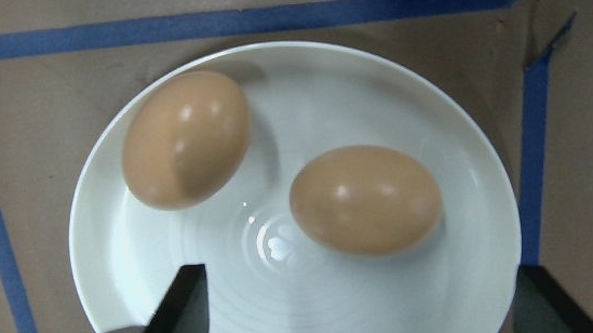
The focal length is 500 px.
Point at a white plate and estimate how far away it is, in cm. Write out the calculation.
Position in the image: (468, 287)
Opposite edges: (71, 207), (516, 207)
Span in the image = 516 - 71 = 445 px
Real span ≈ 17.5 cm
Distance from the camera = focal length * real span / span in the image = 500 * 17.5 / 445 = 19.7 cm
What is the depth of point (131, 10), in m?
0.193
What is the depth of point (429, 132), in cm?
19.5
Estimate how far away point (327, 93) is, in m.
0.193
